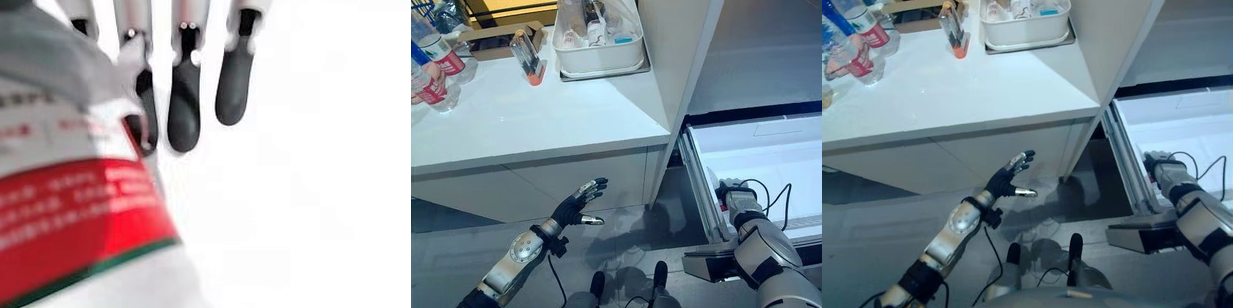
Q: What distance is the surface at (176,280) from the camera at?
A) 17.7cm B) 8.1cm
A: B
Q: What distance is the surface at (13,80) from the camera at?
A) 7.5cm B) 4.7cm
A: A
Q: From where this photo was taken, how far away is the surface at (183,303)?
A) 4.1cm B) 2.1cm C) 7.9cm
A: C
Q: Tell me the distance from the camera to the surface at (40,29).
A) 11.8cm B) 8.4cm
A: B
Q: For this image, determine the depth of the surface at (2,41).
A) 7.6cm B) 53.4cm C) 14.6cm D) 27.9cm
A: A
